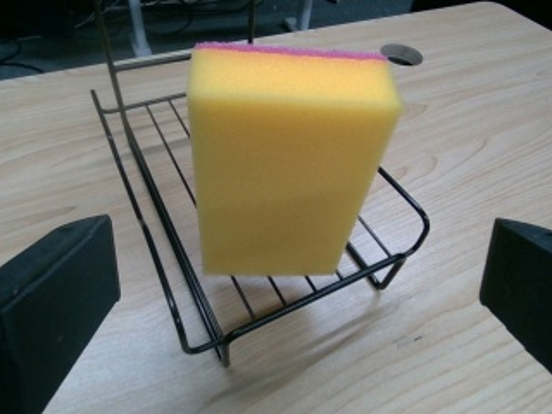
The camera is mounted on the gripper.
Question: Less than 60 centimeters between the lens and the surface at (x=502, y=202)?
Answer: Yes.

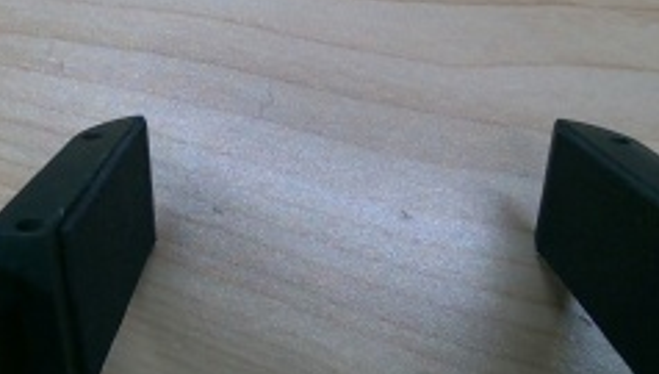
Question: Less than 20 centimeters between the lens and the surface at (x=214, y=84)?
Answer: Yes.

